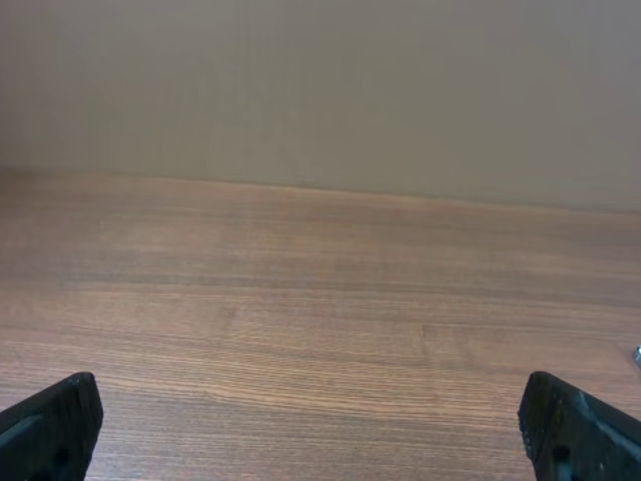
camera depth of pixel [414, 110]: 576mm
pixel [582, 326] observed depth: 397mm
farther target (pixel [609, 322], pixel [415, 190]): pixel [415, 190]
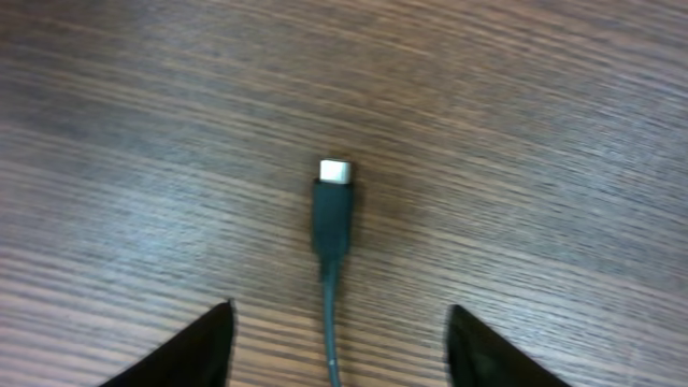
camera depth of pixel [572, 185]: 100mm
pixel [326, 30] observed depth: 91mm
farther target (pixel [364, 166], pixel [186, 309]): pixel [186, 309]
